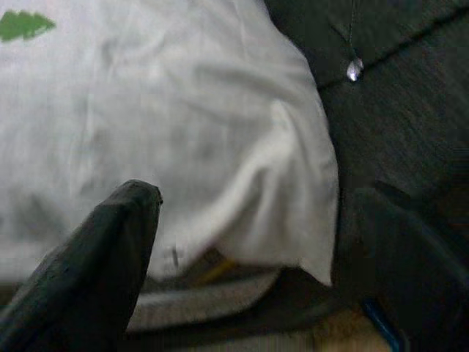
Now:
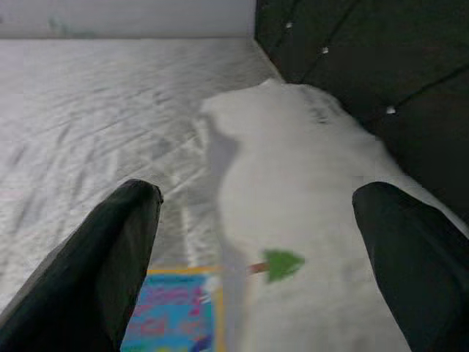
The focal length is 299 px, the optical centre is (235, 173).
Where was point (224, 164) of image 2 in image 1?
out of view
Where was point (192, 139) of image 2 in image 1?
out of view
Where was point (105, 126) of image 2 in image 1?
out of view
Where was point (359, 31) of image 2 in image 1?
out of view
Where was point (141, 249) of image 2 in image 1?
on the gripper
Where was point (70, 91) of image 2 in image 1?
out of view
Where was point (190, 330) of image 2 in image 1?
out of view
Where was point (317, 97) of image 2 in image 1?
out of view
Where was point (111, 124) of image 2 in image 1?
out of view
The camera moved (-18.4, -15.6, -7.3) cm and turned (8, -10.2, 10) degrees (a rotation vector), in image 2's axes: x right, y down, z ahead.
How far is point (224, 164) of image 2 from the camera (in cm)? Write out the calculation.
In image 1: out of view, so can't triangulate
Estimated depth ≈ 48.1 cm
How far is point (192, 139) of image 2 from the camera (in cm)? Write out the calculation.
In image 1: out of view, so can't triangulate
Estimated depth ≈ 74.5 cm
